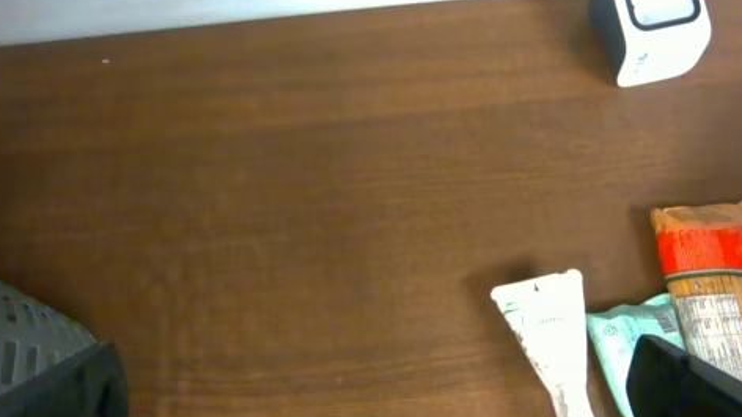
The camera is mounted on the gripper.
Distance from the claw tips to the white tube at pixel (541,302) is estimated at 37.0 cm.
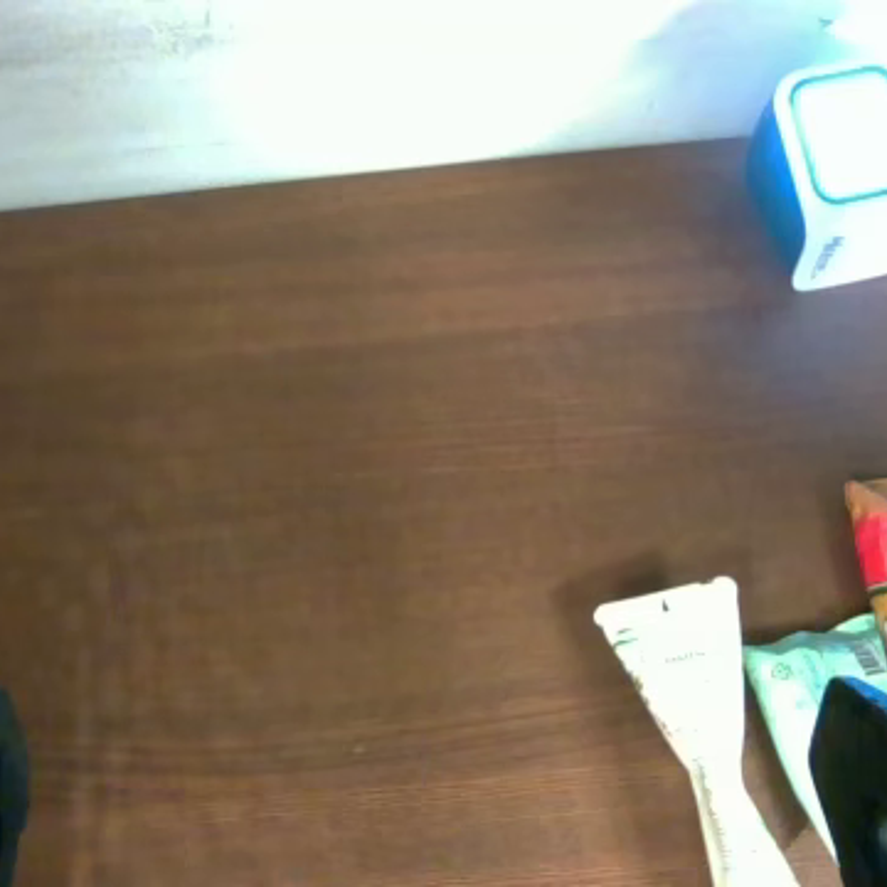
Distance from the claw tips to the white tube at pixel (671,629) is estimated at 37.3 cm.
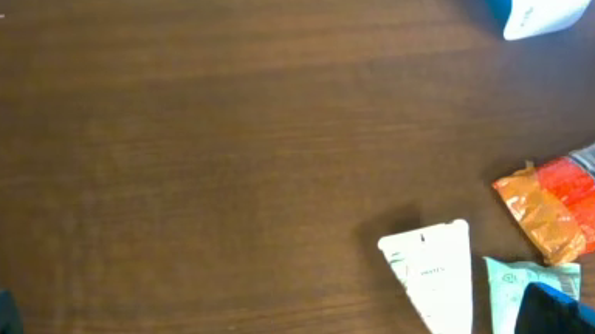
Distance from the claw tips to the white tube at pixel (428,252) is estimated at 37.3 cm.
